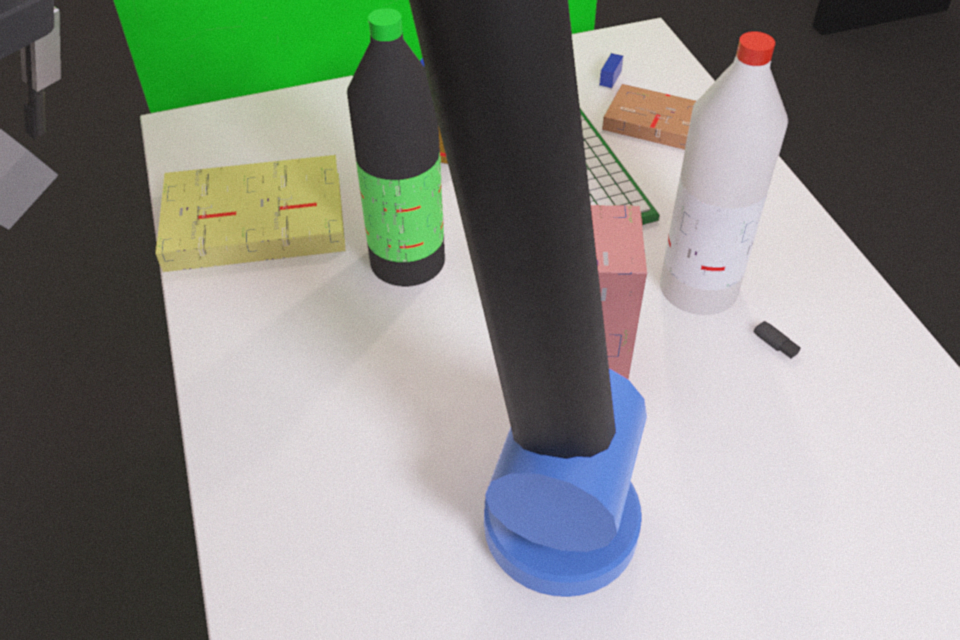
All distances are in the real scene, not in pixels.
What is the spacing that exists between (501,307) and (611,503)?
0.198 meters

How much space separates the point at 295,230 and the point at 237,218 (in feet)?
0.242

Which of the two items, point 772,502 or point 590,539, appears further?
point 772,502

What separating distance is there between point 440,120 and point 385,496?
45.5 centimetres

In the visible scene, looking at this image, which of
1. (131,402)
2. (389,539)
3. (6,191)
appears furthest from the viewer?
(131,402)

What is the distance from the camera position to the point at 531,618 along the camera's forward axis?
2.612ft

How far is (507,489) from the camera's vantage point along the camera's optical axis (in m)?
0.723

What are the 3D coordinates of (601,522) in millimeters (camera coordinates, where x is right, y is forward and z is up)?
(93, 714, -155)

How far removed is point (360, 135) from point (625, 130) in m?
0.447

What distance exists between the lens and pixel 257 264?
1.084 metres

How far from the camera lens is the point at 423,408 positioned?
94.4 centimetres

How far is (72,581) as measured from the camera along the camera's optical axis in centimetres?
178.3

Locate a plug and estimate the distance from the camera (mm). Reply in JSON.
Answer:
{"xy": [776, 339], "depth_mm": 984}

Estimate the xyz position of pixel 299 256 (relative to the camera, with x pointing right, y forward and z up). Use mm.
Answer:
(-211, 1092, 74)

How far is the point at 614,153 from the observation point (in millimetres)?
1194

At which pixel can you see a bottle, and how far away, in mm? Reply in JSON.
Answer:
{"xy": [724, 182], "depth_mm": 887}

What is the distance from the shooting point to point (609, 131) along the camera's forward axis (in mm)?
1243

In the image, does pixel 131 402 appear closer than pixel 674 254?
No

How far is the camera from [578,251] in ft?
1.879
